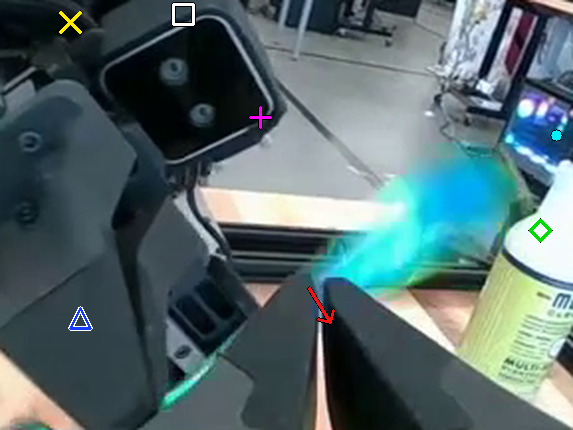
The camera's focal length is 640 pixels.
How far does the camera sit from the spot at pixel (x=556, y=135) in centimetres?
336.2
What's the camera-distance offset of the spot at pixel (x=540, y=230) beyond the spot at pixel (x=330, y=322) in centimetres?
37.4
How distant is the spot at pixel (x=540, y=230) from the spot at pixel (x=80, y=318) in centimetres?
39.8
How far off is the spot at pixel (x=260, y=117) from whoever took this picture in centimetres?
21.2
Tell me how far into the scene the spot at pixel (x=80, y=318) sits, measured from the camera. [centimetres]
13.7
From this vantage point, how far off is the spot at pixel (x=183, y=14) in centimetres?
18.4
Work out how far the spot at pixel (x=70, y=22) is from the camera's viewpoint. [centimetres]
19.0
